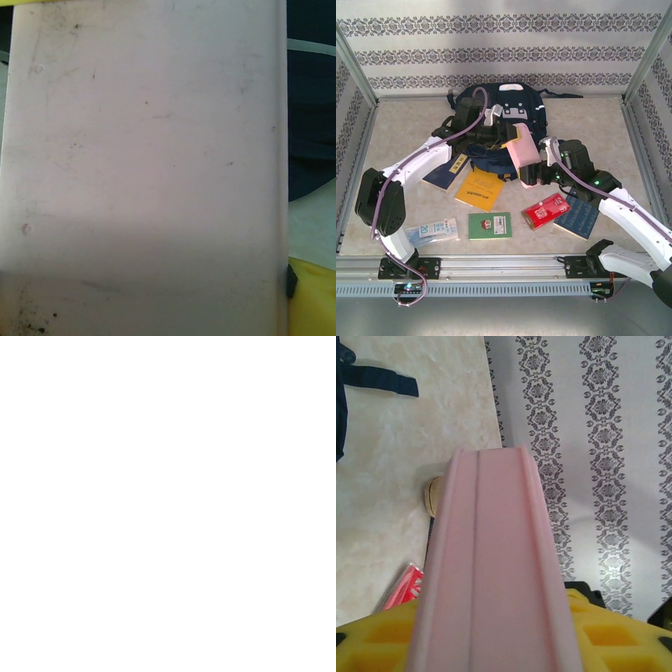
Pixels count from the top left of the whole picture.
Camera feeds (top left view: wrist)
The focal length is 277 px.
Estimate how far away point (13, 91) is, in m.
0.09
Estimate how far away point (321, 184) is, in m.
0.25
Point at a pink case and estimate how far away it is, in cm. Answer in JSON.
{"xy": [142, 161], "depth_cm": 8.3}
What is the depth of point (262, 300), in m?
0.08
